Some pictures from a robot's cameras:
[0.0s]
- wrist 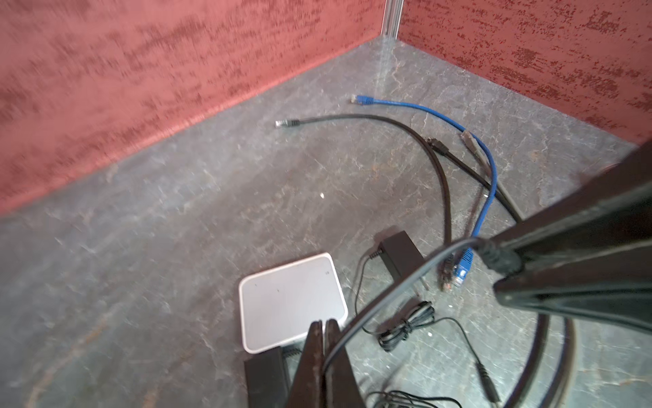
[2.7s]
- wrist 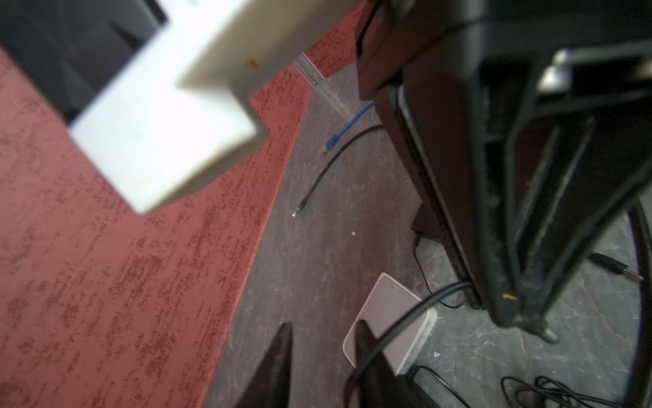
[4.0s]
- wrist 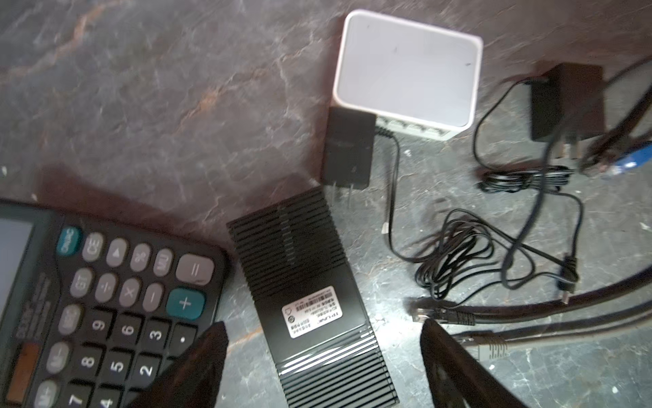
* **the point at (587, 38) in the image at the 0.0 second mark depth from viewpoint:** 40 centimetres
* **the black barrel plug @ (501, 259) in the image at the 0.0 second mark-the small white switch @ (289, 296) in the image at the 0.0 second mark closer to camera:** the black barrel plug
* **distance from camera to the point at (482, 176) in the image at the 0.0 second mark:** 35 centimetres
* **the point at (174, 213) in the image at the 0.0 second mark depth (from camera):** 33 centimetres
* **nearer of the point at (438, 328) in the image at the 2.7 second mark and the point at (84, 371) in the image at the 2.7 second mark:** the point at (438, 328) in the image at the 2.7 second mark
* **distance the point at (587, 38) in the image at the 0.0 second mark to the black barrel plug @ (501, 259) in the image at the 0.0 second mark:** 59 centimetres
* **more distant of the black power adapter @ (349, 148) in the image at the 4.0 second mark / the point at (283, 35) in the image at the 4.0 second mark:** the point at (283, 35) in the image at the 4.0 second mark
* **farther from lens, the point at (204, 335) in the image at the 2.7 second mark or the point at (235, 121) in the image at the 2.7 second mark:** the point at (204, 335) in the image at the 2.7 second mark
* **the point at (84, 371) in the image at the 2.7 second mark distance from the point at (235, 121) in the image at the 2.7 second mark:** 55 centimetres
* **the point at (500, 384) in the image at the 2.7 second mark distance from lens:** 20 centimetres
